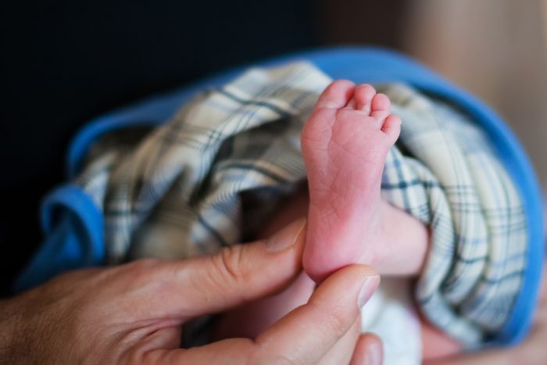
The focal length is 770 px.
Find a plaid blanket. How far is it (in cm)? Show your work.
Location: (267, 166)
Opposite edges: (92, 150), (523, 225)
Span in the image = √((523 − 92)² + (225 − 150)²) = 437 px
Physical span ≈ 22.0 cm
Distance from the camera = focal length × physical span ÷ span in the image = 770 × 22.0 ÷ 437 = 38.8 cm
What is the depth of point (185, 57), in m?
0.506
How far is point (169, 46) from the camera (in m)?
0.495
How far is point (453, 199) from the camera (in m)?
0.364
